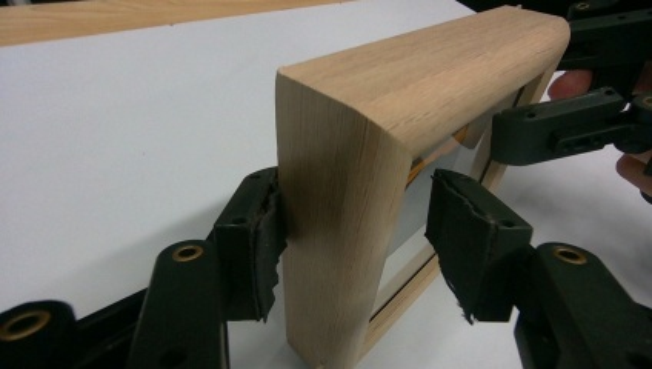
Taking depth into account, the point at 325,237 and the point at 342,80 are 36 millimetres apart.
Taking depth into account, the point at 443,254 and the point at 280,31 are 297 millimetres apart.
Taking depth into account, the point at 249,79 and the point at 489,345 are 235 millimetres apart.
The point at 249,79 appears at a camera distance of 260 millimetres.
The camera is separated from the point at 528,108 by 122 millimetres.
